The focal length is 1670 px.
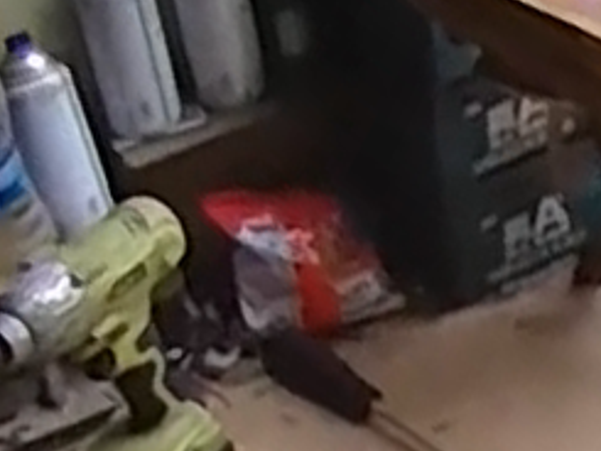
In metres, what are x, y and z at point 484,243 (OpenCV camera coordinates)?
(0.156, 0.016, 1.409)

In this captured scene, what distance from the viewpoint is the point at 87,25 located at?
1.33 m

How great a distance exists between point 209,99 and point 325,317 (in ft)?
0.70

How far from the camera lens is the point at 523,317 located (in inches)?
55.02

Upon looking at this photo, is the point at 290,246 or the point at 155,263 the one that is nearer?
the point at 155,263

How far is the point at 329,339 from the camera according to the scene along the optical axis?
1388 millimetres

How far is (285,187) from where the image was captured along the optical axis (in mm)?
1456

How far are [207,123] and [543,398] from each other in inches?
15.08

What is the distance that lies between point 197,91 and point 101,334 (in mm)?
358

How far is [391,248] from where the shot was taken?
1411 mm

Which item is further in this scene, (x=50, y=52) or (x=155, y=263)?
(x=50, y=52)

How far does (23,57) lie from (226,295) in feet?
0.85

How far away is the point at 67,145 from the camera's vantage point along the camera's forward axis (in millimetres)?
1364

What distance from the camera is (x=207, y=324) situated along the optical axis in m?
1.41

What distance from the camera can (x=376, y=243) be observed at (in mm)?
1409

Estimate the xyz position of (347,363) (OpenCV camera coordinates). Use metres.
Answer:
(0.038, 0.112, 1.350)

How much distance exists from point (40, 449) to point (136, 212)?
0.920 feet

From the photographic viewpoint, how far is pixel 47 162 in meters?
1.35

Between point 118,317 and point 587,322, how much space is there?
428 mm

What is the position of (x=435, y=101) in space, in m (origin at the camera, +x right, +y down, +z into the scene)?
(0.110, -0.101, 1.353)
